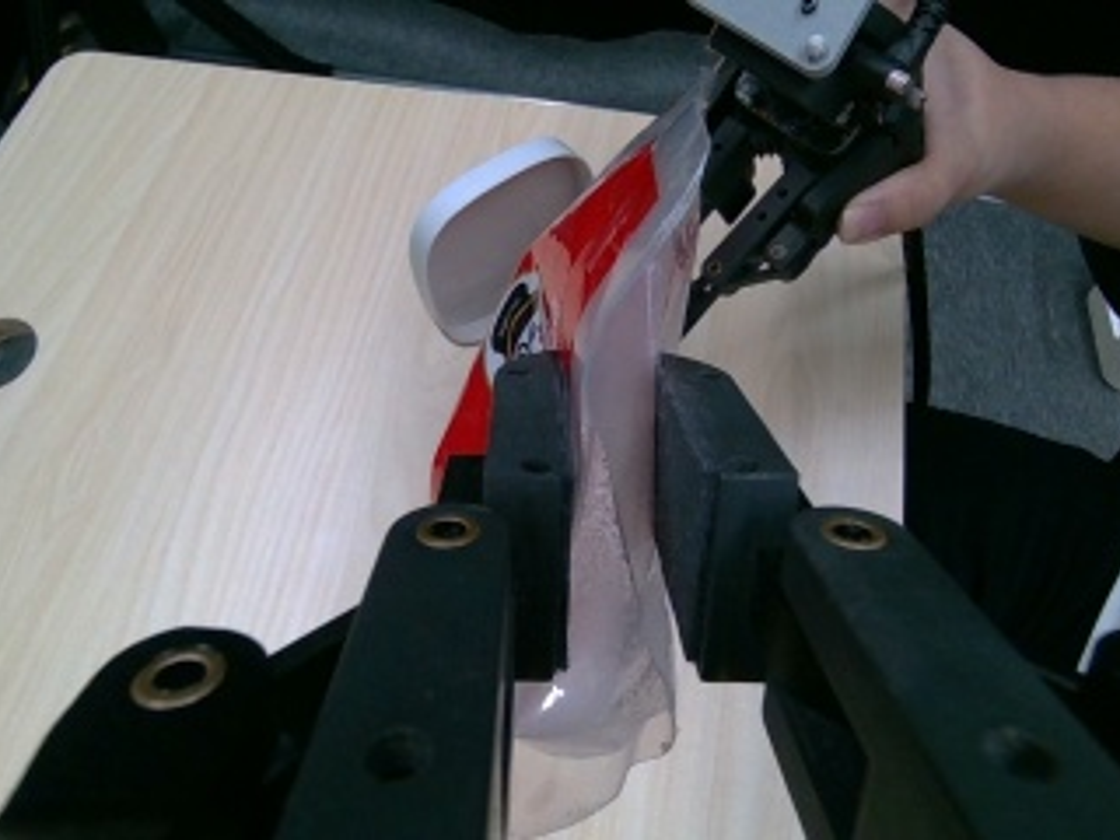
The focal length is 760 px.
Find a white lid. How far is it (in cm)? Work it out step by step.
Pixel: (491, 211)
Edge pixels: (427, 310), (546, 138)
Apparent span = √((546 - 427)² + (310 - 138)²) = 209 px
True span ≈ 7.3 cm
Depth = focal length · true span / apparent span = 760 · 7.3 / 209 = 26.5 cm
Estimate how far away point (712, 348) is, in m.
0.427
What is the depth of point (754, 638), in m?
0.088
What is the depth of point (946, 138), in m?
0.252
